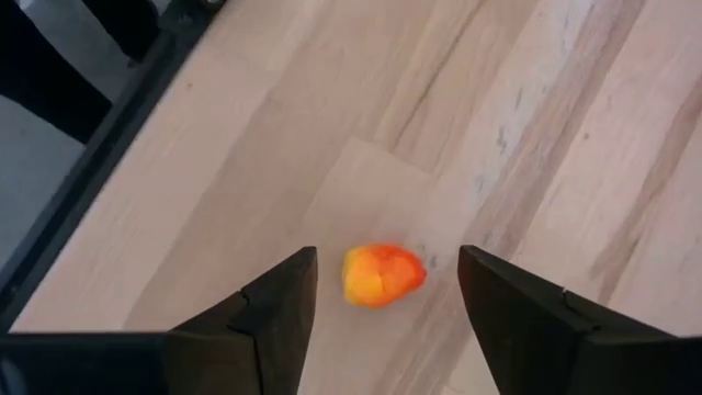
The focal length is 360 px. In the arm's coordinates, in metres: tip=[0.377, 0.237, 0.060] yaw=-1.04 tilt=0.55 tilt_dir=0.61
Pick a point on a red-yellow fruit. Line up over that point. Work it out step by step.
Red-yellow fruit: at (383, 274)
Going straight down, the gripper lands at: (383, 260)
Error right in the picture: about 0.000 m
Error up in the picture: about -0.006 m
Picture right, in the arm's axes = (cos(yaw), sin(yaw)) = (cos(-1.04), sin(-1.04)) = (0.506, -0.862)
Picture up, in the arm's axes = (-sin(yaw), cos(yaw)) = (0.862, 0.506)
Move = error right * picture right + error up * picture up = 0.000 * (0.506, -0.862) + (-0.006) * (0.862, 0.506) = (-0.005, -0.003) m
New position = tip + move = (0.377, 0.237) + (-0.005, -0.003) = (0.372, 0.234) m
Length of the move = sqrt((-0.005)^2 + (-0.003)^2) = 0.006 m
Lined up already (within 0.02 m)? 0.006 < 0.02, so yes
